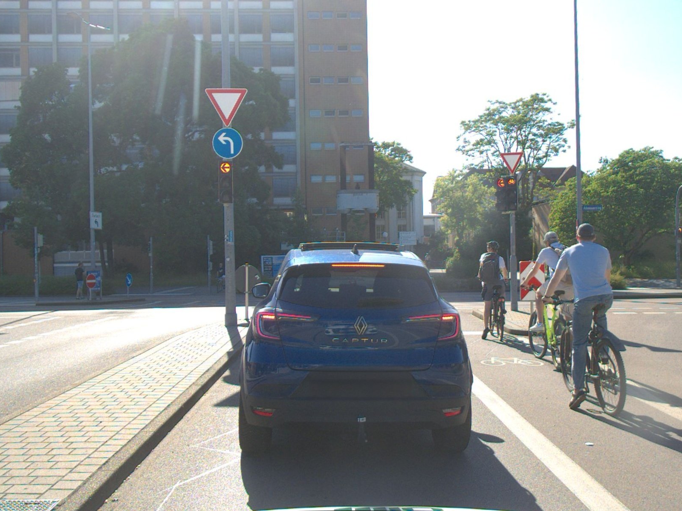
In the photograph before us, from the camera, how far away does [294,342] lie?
4.88 meters

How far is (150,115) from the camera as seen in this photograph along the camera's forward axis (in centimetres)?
5002

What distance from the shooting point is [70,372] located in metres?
9.18

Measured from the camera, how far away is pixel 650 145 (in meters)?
47.2

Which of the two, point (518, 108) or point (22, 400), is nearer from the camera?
point (22, 400)

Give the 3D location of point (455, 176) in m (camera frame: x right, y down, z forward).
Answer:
(13.18, -8.69, 79.11)

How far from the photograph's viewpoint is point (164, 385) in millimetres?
7502

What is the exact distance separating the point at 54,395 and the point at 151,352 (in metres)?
2.69

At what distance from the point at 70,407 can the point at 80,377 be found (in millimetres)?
2454

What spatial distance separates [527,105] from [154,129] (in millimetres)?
34455

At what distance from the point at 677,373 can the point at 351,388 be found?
591 cm

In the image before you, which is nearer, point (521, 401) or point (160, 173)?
point (521, 401)

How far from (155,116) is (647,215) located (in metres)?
34.0

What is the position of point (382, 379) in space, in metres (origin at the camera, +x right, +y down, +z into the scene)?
(0.29, 0.84, 4.88)

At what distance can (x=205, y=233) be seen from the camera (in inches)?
2081

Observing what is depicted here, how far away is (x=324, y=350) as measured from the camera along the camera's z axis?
191 inches

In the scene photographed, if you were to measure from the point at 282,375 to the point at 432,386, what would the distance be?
1069 millimetres

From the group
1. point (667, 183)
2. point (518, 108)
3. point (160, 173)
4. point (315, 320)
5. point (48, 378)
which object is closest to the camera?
point (315, 320)

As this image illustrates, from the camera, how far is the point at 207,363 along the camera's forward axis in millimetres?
8952

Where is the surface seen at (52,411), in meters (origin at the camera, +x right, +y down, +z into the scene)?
(-2.60, 1.34, 6.24)

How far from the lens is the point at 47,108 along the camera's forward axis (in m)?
49.7

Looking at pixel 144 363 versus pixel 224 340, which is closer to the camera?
pixel 144 363

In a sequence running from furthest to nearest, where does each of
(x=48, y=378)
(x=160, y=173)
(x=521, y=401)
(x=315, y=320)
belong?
1. (x=160, y=173)
2. (x=48, y=378)
3. (x=521, y=401)
4. (x=315, y=320)
